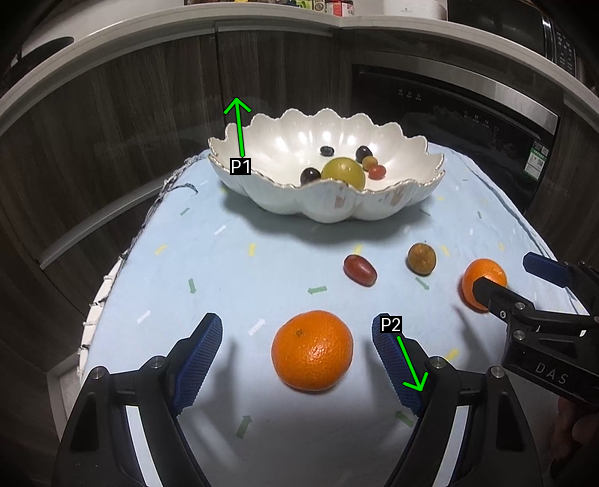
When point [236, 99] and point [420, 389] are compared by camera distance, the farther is point [236, 99].
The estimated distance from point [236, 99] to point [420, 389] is 58.6cm.
